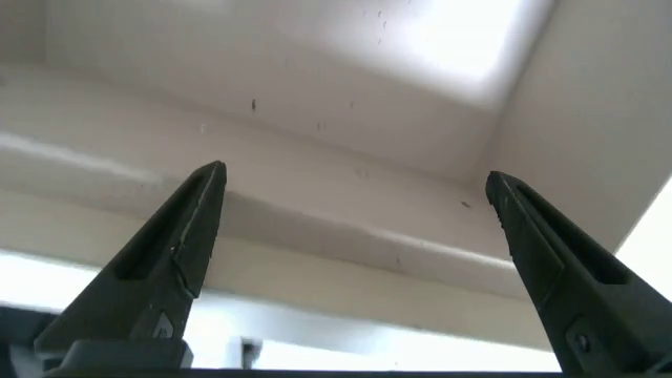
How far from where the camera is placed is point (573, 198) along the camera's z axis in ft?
0.601

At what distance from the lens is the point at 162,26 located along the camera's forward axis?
0.225 m

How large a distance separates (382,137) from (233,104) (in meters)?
0.114

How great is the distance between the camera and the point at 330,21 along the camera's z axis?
236mm

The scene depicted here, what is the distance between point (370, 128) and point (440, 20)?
0.294 feet

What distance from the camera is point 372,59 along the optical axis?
24.8 centimetres

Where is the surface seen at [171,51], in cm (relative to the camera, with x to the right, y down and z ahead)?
(-11.1, -9.2, 23.1)

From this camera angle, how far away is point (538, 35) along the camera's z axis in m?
0.242

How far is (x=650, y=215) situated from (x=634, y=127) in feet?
0.142

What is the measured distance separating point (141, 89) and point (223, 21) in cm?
7.3

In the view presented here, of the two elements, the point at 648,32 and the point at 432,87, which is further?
the point at 432,87

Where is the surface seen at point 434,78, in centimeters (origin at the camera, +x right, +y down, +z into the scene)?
(7.4, -8.2, 25.6)

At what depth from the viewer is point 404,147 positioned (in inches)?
10.70

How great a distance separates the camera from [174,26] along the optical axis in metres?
0.226

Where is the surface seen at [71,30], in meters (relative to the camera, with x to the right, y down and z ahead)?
(-0.168, -0.100, 0.217)

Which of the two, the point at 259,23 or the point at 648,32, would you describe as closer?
the point at 648,32

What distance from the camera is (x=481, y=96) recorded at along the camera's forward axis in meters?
0.262

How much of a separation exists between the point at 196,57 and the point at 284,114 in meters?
0.070

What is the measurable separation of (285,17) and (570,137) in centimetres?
19.3

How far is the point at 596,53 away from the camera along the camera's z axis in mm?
192
